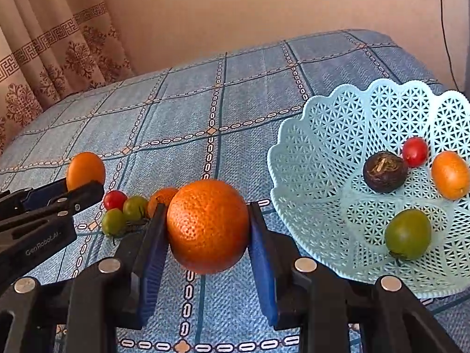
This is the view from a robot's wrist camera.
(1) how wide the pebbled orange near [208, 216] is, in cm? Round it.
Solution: 3cm
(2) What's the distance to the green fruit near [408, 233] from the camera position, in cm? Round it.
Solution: 15cm
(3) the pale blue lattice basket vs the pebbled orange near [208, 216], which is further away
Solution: the pale blue lattice basket
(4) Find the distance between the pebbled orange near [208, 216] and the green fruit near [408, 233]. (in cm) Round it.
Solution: 14cm
